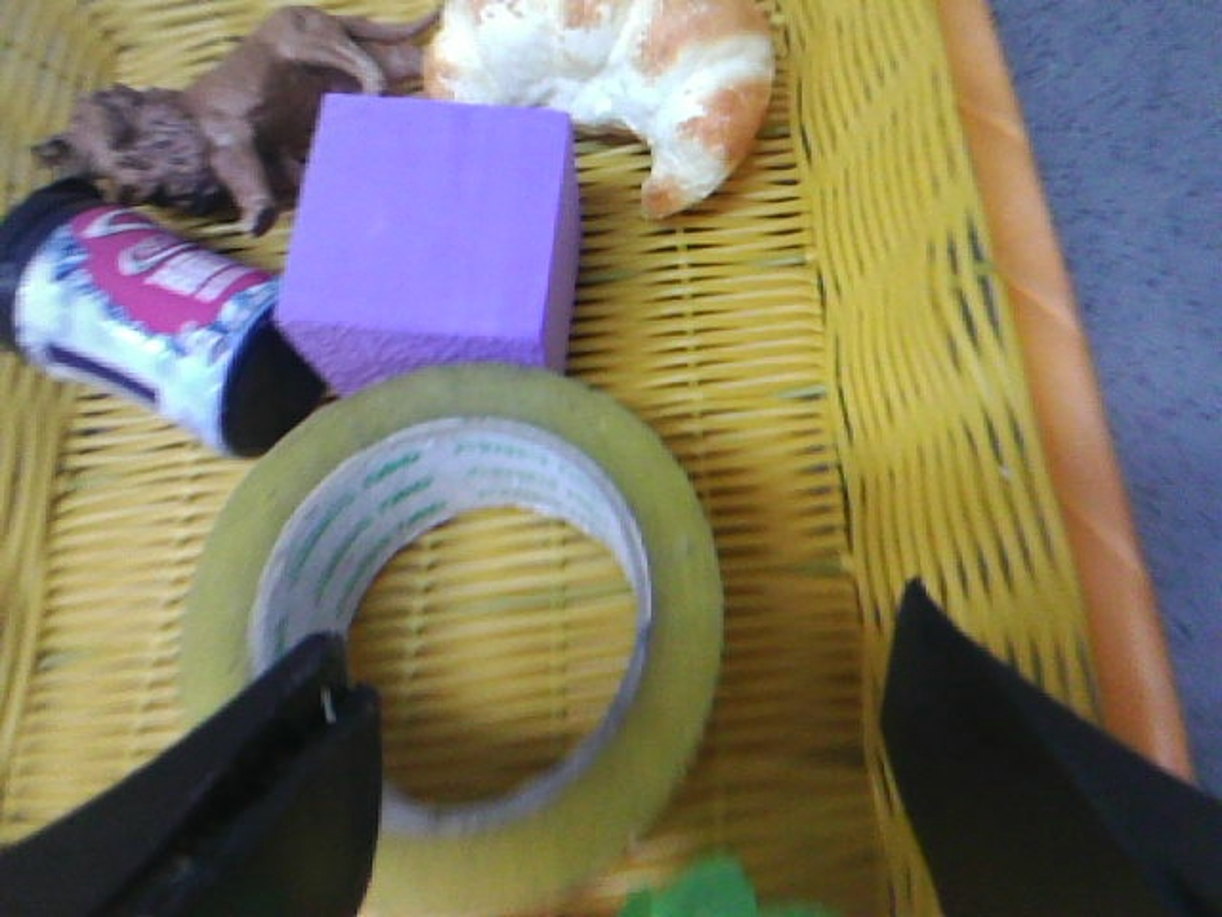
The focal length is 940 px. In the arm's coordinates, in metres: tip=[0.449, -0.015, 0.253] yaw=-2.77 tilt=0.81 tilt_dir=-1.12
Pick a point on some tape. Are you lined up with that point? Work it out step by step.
Tape: at (440, 444)
Spot straight below the gripper: (661, 766)
Offset right in the picture ≈ -0.048 m
Offset up in the picture ≈ 0.071 m
Picture right, in the arm's axes = (cos(yaw), sin(yaw)) = (cos(-2.77), sin(-2.77)) = (-0.932, -0.363)
Picture up, in the arm's axes = (-sin(yaw), cos(yaw)) = (0.363, -0.932)
Move = offset right × picture right + offset up × picture up = -0.048 × (-0.932, -0.363) + 0.071 × (0.363, -0.932) = (0.071, -0.049) m
New position = tip + move = (0.449, -0.015) + (0.071, -0.049) = (0.520, -0.064) m
Length of the move = √(0.071² + (-0.049)²) = 0.086 m
Lined up (within 0.02 m)? 0.086 ≥ 0.02, so no
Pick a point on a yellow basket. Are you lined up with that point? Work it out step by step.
Yellow basket: at (846, 339)
Spot straight below the gripper: (661, 766)
Offset right in the picture ≈ 0.053 m
Offset up in the picture ≈ 0.110 m
Picture right, in the arm's axes = (cos(yaw), sin(yaw)) = (cos(-2.77), sin(-2.77)) = (-0.932, -0.363)
Picture up, in the arm's axes = (-sin(yaw), cos(yaw)) = (0.363, -0.932)
Move = offset right × picture right + offset up × picture up = 0.053 × (-0.932, -0.363) + 0.110 × (0.363, -0.932) = (-0.009, -0.122) m
New position = tip + move = (0.449, -0.015) + (-0.009, -0.122) = (0.440, -0.137) m
Length of the move = √((-0.009)² + (-0.122)²) = 0.122 m
Lined up (within 0.02 m)? 0.122 ≥ 0.02, so no
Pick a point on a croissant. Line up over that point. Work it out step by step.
Croissant: at (669, 71)
Spot straight below the gripper: (661, 766)
Offset right in the picture ≈ 0.010 m
Offset up in the picture ≈ 0.180 m
Picture right, in the arm's axes = (cos(yaw), sin(yaw)) = (cos(-2.77), sin(-2.77)) = (-0.932, -0.363)
Picture up, in the arm's axes = (-sin(yaw), cos(yaw)) = (0.363, -0.932)
Move = offset right × picture right + offset up × picture up = 0.010 × (-0.932, -0.363) + 0.180 × (0.363, -0.932) = (0.056, -0.171) m
New position = tip + move = (0.449, -0.015) + (0.056, -0.171) = (0.505, -0.186) m
Length of the move = √(0.056² + (-0.171)²) = 0.180 m
Lined up before moving (within 0.02 m)? 0.180 ≥ 0.02, so no
